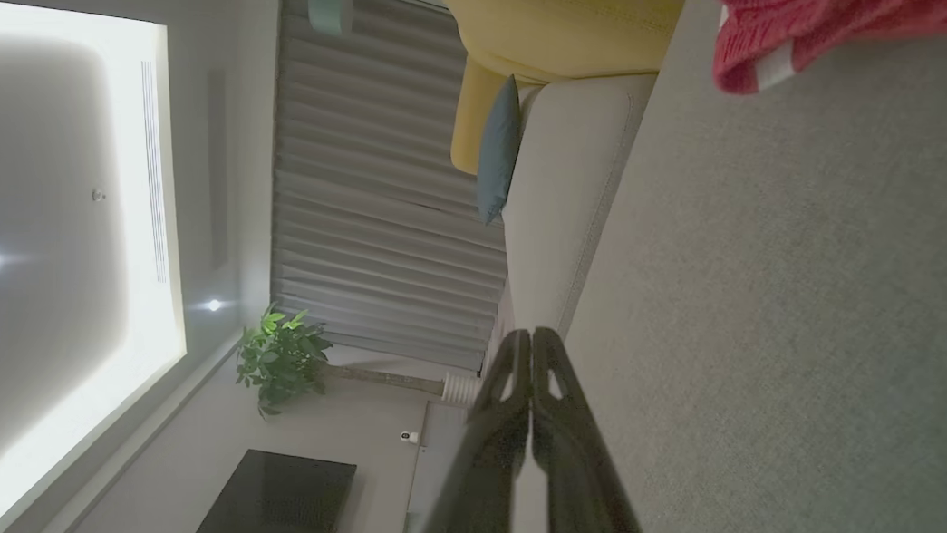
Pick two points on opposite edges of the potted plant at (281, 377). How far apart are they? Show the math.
Physical size ≈ 73.8 cm
Edges: (277, 415), (288, 320)
Size in the image = √((288 − 277)² + (415 − 320)²) = 96 px
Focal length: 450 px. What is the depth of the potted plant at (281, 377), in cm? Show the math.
Depth = focal length × physical size / size in the image = 450 × 73.8 / 96 = 345.9 cm
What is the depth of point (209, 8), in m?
2.837
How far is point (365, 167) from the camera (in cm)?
367.0
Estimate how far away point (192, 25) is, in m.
2.726
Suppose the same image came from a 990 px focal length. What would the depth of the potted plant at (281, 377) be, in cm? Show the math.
Depth = focal length × physical size / size in the image = 990 × 73.8 / 96 = 761.1 cm
